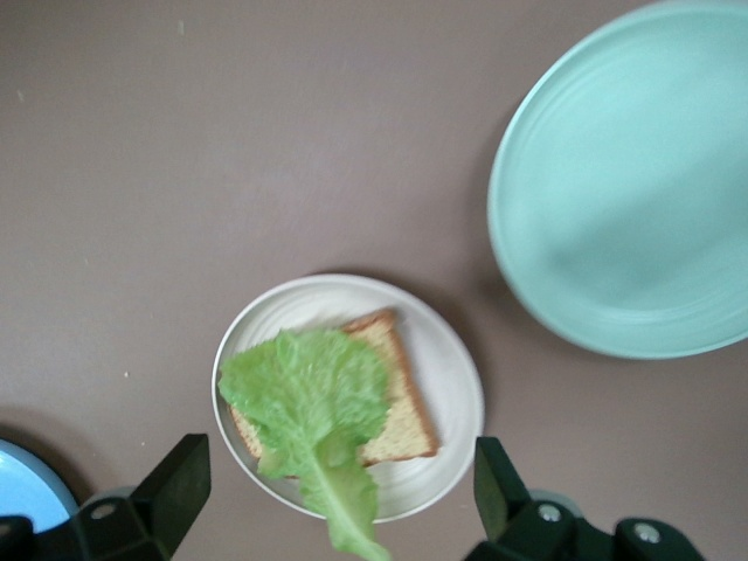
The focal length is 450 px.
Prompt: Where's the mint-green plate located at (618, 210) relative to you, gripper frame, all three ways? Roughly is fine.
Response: The mint-green plate located at (618, 210) is 6 in right, 4 in up and 5 in forward.

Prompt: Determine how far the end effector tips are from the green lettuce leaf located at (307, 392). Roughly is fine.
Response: 6 in in a straight line.

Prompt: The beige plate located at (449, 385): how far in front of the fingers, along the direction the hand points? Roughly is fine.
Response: 6 in ahead.

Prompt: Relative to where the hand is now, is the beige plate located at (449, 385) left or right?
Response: I'd say right.

